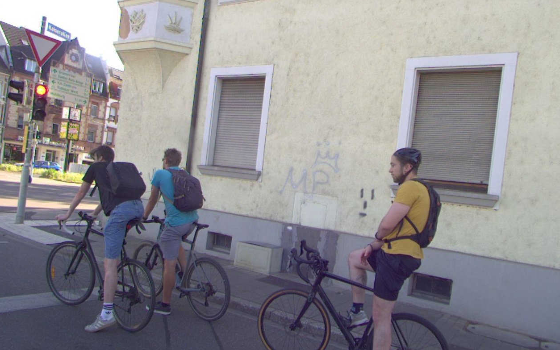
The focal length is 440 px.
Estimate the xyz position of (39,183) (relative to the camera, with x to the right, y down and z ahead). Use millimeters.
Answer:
(-14542, 524, 26883)

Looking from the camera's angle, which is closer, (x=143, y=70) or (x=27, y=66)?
(x=143, y=70)

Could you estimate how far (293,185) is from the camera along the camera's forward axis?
25.4 feet

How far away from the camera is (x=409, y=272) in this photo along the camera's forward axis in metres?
3.40

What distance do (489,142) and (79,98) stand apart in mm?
9421

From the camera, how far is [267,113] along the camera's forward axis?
8202mm

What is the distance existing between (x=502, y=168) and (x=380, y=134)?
6.01 ft

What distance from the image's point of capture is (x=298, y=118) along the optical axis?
7.83 meters

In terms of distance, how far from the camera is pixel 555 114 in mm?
5775

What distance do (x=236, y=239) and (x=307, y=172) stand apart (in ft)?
6.19

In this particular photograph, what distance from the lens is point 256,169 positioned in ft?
27.5

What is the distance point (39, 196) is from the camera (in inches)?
743

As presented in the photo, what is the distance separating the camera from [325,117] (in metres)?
7.55

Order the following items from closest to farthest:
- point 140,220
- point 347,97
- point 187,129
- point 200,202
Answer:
point 140,220, point 200,202, point 347,97, point 187,129

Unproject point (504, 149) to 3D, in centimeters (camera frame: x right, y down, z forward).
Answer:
(308, -34, 603)

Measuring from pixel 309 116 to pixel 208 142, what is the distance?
7.61 feet

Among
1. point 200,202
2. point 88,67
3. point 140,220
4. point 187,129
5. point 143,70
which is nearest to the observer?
point 140,220

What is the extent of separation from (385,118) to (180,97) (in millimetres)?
4547

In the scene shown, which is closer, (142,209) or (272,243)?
(142,209)

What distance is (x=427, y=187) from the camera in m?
3.55

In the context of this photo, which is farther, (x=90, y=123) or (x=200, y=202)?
(x=90, y=123)

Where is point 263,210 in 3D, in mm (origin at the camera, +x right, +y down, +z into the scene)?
(-295, 631, 8070)

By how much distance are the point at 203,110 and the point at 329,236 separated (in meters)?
3.73
